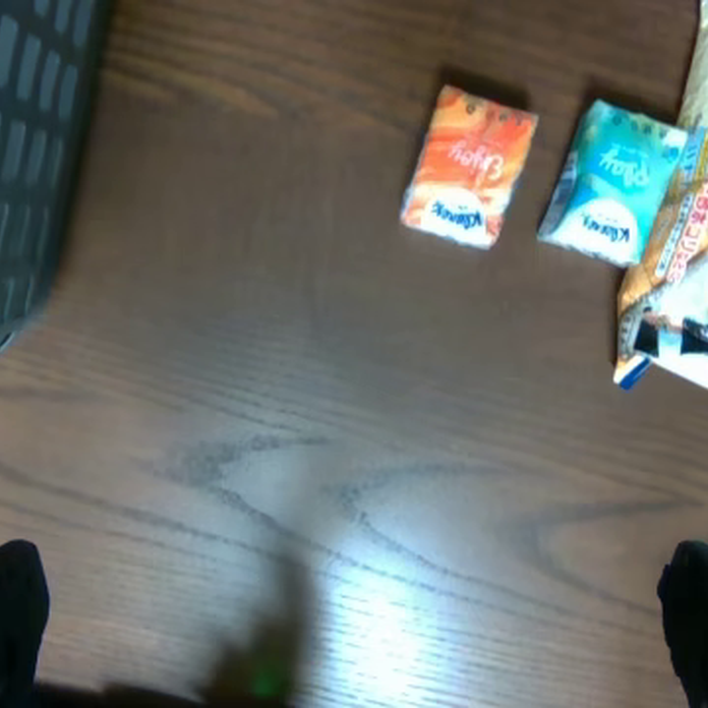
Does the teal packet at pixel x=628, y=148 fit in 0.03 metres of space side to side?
no
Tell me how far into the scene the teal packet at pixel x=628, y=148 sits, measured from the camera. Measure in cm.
I'd say 32.5 centimetres.
